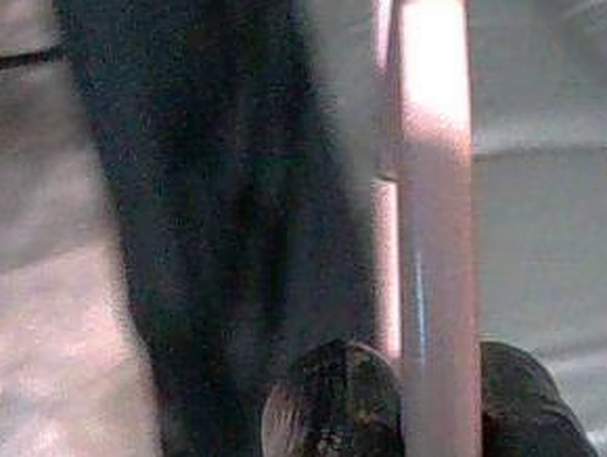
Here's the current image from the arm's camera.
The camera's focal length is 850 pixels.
- distance from camera to the pink bar: 71 mm
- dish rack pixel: no dish rack in this image
- viewer distance to the spot at (x=557, y=254): 530 mm
